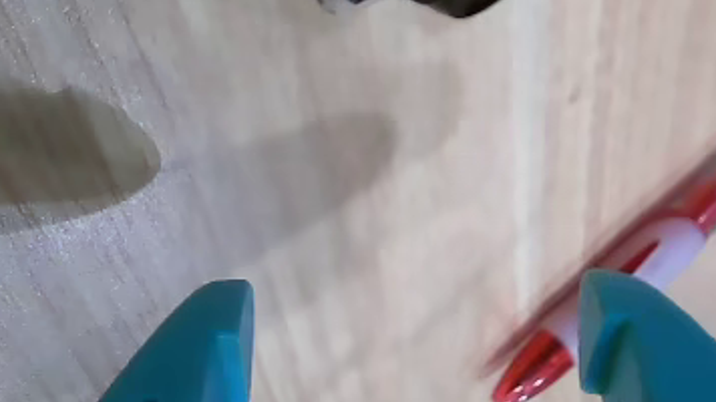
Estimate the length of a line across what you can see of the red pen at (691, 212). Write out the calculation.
Real size ≈ 1.9 cm
Edges: (669, 189), (711, 232)
Size in the image = √((711 − 669)² + (232 − 189)²) = 60 px
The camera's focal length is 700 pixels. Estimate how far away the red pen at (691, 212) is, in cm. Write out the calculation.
Depth = focal length × real size ÷ size in the image = 700 × 1.9 ÷ 60 = 22.2 cm
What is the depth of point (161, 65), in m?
0.118
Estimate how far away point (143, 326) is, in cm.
14.3
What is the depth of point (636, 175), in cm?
21.7
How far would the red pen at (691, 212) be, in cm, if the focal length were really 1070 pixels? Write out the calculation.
Depth = focal length × real size ÷ size in the image = 1070 × 1.9 ÷ 60 = 33.9 cm
